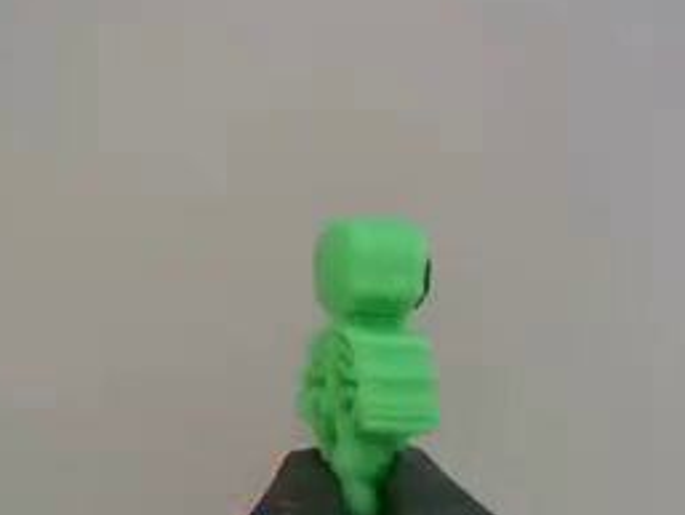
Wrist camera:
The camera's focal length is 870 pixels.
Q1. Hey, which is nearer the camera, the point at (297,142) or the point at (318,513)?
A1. In the comparison between the point at (297,142) and the point at (318,513), the closer to the camera is the point at (318,513).

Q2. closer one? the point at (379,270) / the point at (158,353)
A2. Between the point at (158,353) and the point at (379,270), the nearer to the camera turns out to be the point at (379,270).

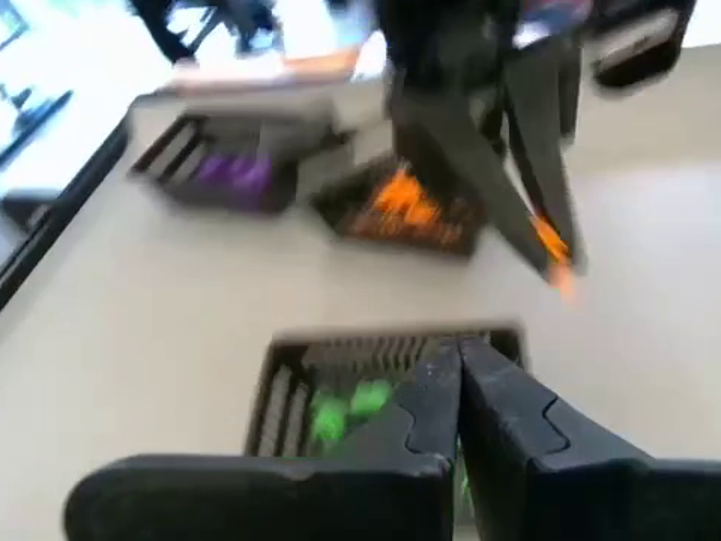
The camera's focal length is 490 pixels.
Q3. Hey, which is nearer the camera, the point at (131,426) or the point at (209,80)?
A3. In the comparison between the point at (131,426) and the point at (209,80), the closer to the camera is the point at (131,426).

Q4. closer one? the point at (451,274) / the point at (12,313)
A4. Between the point at (12,313) and the point at (451,274), the nearer to the camera turns out to be the point at (451,274).

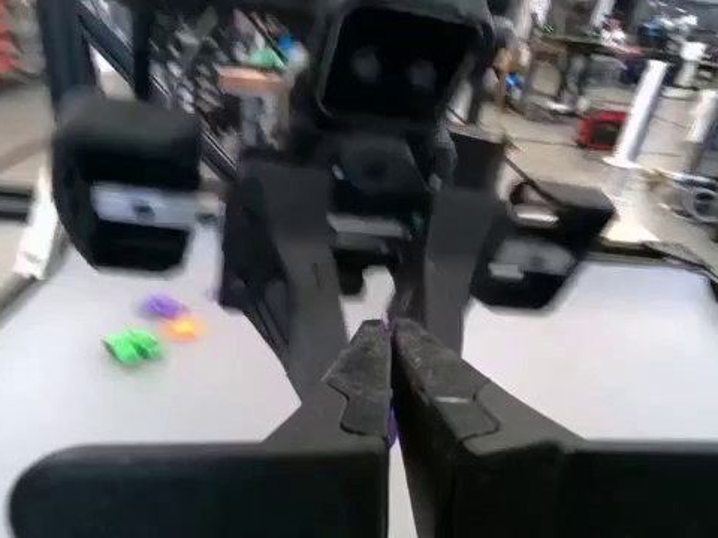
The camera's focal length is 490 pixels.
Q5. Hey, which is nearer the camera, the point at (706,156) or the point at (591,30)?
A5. In the comparison between the point at (706,156) and the point at (591,30), the closer to the camera is the point at (706,156).

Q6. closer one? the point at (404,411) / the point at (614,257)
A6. Between the point at (614,257) and the point at (404,411), the nearer to the camera turns out to be the point at (404,411).

